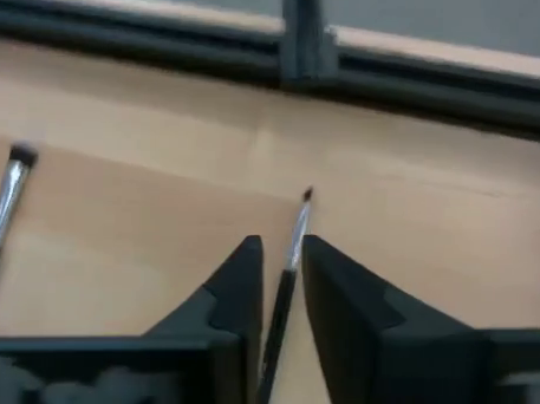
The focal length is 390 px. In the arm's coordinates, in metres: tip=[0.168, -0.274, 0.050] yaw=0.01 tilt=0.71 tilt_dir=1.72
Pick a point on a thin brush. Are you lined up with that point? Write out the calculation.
Thin brush: pixel (288, 264)
Spot straight below the gripper: (292, 277)
Gap right in the image ≈ -0.001 m
Gap up in the image ≈ 0.006 m
Image right, in the arm's axes = (cos(yaw), sin(yaw)) = (cos(0.01), sin(0.01)) = (1.000, 0.010)
Image up, in the arm's axes = (-sin(yaw), cos(yaw)) = (-0.010, 1.000)
Move = gap right × image right + gap up × image up = -0.001 × (1.000, 0.010) + 0.006 × (-0.010, 1.000) = (-0.001, 0.006) m
Target = tip + move = (0.168, -0.274) + (-0.001, 0.006) = (0.167, -0.268) m
Length of the move = √((-0.001)² + 0.006²) = 0.006 m
Lined up (within 0.02 m)? 0.006 < 0.02, so yes
